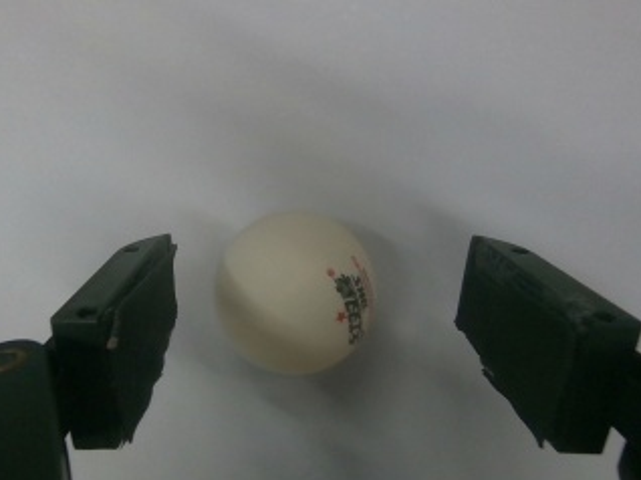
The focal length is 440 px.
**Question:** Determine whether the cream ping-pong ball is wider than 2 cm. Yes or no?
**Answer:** yes

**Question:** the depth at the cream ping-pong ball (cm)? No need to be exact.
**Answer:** roughly 9 cm

